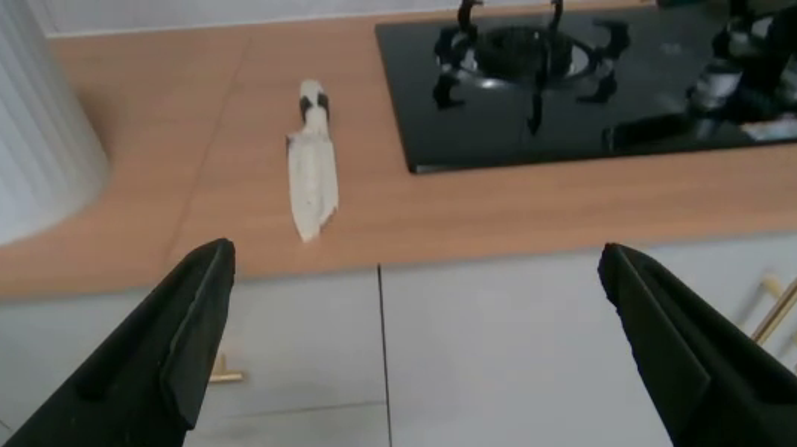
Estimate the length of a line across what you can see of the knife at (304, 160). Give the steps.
Real size ~ 4.1 cm
Opposite edges: (288, 162), (334, 158)
Apparent size = sqrt((334 - 288)**2 + (162 - 158)**2) = 46 px
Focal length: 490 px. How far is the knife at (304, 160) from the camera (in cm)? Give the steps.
Depth = focal length * real size / apparent size = 490 * 4.1 / 46 = 43.7 cm
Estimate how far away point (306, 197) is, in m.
0.402
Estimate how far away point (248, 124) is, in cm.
50.6
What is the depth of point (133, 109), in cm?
53.9
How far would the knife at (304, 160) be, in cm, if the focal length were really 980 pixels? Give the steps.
Depth = focal length * real size / apparent size = 980 * 4.1 / 46 = 87.3 cm
